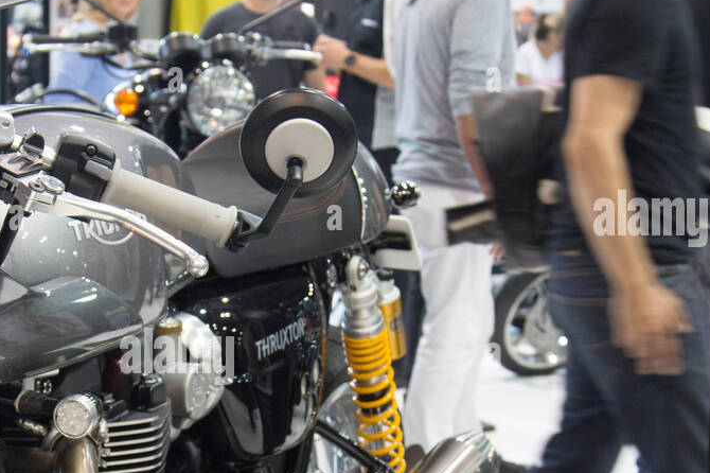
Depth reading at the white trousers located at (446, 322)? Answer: Roughly 4.49 m
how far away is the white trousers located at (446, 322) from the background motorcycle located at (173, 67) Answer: Roughly 0.97 m
